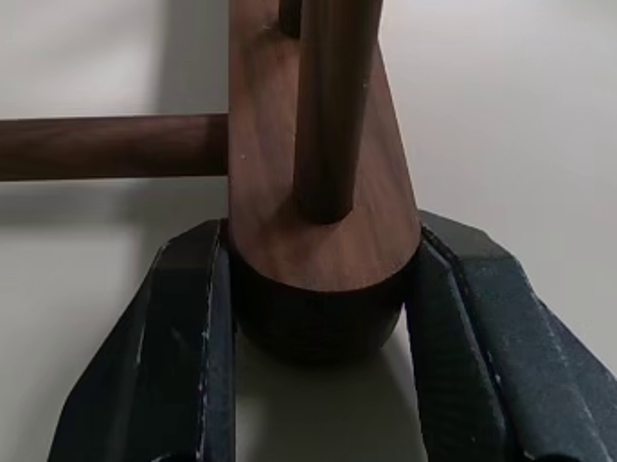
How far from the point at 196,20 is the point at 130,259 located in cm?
6.4

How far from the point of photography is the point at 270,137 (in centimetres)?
9.7

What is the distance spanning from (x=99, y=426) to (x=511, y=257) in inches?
1.81

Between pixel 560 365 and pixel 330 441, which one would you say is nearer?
pixel 560 365

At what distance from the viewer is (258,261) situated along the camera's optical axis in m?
0.084

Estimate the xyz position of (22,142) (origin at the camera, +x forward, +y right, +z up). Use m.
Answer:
(0.102, -0.043, 0.013)

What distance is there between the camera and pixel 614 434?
0.064 m

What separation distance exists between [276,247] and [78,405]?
0.099 feet

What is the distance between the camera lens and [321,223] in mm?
88

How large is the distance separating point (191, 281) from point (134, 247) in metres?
0.040

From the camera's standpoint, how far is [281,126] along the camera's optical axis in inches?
3.88

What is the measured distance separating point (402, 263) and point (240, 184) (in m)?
0.023

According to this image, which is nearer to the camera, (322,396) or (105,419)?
(105,419)

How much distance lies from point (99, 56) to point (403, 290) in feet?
0.285

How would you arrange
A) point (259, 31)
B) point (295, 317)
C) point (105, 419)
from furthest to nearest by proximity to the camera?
point (259, 31) → point (295, 317) → point (105, 419)

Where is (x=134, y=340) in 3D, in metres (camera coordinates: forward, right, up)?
(0.071, -0.017, -0.011)

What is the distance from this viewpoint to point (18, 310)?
0.104m

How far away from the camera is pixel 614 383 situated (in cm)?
6.8

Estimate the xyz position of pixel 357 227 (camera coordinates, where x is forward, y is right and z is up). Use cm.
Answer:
(8.8, 0.6, 0.1)

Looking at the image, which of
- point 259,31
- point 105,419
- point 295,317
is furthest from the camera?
point 259,31

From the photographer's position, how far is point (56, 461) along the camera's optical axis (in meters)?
0.062

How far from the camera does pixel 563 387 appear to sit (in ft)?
0.218
